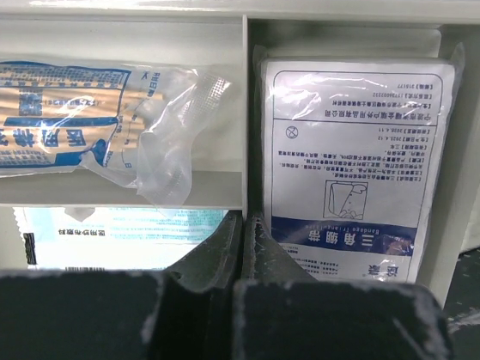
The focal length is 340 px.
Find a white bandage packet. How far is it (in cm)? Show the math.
Location: (357, 147)
Endpoints: (264, 170), (437, 171)
Size in pixels = √((437 - 264)² + (171 - 170)²) = 173 px
Actual size ≈ 6.1 cm
Distance = focal length · actual size / size in pixels = 340 · 6.1 / 173 = 12.0 cm
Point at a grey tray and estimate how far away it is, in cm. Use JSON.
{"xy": [246, 3], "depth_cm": 10.1}
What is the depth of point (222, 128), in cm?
15.4
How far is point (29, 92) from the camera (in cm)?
13.0
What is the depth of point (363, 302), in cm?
3.2
